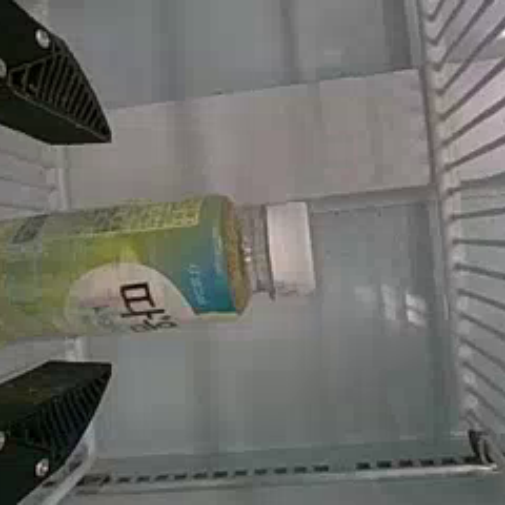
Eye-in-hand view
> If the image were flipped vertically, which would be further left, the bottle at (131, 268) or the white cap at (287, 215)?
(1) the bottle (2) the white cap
(1) the bottle
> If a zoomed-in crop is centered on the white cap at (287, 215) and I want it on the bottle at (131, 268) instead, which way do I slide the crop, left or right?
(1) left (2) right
(1) left
